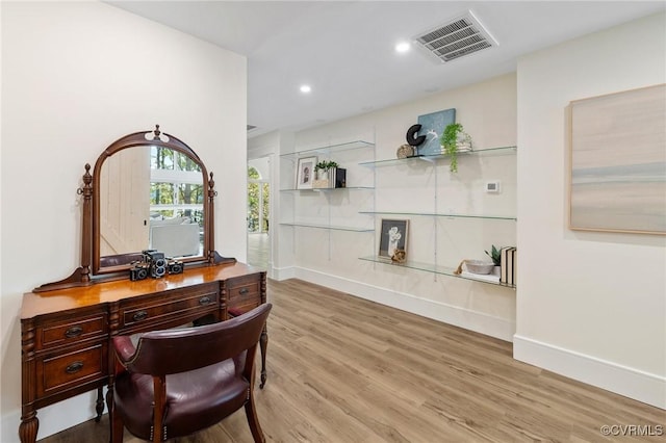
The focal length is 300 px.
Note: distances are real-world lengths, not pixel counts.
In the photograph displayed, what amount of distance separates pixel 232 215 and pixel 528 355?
2.77 m

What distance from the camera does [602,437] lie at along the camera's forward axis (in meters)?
1.75

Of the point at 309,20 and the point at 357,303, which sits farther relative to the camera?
the point at 357,303

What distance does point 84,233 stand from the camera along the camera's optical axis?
73.1 inches

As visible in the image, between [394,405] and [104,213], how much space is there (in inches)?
89.1

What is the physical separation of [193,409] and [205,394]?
0.08 meters

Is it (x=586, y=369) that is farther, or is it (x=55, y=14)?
(x=586, y=369)

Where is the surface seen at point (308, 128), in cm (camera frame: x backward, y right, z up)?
(-502, -40, 154)

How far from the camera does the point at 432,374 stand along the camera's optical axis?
7.80 ft

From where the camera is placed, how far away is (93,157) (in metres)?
1.91

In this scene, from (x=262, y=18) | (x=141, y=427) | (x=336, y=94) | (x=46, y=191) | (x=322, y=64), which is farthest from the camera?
(x=336, y=94)

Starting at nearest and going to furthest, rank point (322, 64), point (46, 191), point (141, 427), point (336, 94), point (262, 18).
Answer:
point (141, 427) → point (46, 191) → point (262, 18) → point (322, 64) → point (336, 94)

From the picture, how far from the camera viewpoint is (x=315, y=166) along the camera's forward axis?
185 inches

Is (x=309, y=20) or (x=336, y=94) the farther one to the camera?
(x=336, y=94)

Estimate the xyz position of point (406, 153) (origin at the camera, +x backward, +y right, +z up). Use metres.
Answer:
(-3.63, 0.88, 0.82)

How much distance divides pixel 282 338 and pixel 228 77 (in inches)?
95.7

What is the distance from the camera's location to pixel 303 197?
5.20m

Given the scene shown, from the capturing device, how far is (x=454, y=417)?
1906 millimetres

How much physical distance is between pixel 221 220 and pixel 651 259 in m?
3.13

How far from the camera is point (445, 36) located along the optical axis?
2268 millimetres

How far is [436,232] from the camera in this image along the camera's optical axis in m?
3.53

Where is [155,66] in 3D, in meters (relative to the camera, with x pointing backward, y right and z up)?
(-2.15, -1.26, 1.10)

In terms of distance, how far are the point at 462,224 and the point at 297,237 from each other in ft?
9.55
